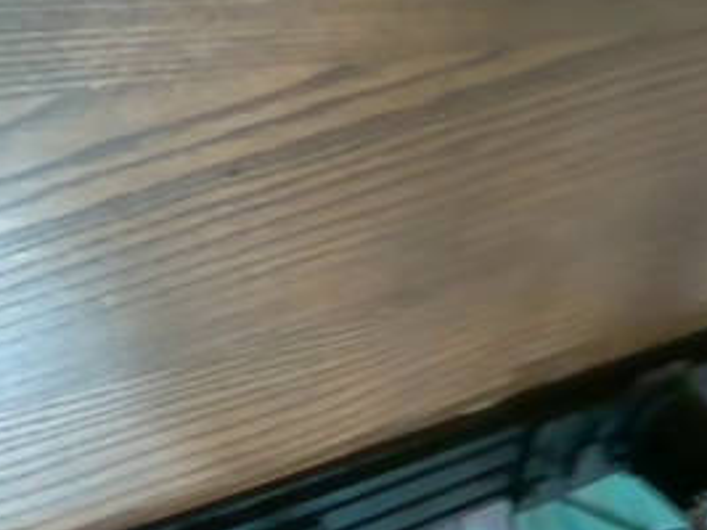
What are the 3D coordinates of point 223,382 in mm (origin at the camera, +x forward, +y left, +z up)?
(363, 56, -50)

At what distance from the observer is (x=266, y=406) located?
15.14 inches

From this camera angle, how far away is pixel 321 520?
41.9 cm

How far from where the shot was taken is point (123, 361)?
1.075ft

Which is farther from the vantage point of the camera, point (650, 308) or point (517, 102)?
point (650, 308)

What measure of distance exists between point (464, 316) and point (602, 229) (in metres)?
0.090

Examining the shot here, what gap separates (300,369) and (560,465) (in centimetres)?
19.7

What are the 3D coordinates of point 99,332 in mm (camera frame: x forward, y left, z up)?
(314, 95, -25)

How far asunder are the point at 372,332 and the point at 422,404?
0.227 ft

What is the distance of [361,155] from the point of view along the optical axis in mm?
342

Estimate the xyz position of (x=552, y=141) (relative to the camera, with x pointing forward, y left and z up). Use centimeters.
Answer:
(40.1, -8.9, 5.6)

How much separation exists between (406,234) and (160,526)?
17.0 centimetres

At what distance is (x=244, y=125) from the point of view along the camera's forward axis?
0.305 m

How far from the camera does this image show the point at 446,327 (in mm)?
427

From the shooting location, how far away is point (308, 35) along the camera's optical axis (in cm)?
30.1

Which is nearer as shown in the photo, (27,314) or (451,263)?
(27,314)

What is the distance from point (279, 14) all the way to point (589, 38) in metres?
0.156

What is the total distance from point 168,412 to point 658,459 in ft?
0.906

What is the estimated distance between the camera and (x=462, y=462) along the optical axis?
18.23 inches

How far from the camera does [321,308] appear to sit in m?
0.374

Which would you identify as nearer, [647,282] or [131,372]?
[131,372]

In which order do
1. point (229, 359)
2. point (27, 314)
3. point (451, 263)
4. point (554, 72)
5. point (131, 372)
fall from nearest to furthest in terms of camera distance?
1. point (27, 314)
2. point (131, 372)
3. point (229, 359)
4. point (554, 72)
5. point (451, 263)

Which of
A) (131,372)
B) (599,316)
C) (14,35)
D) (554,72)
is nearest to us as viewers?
(14,35)
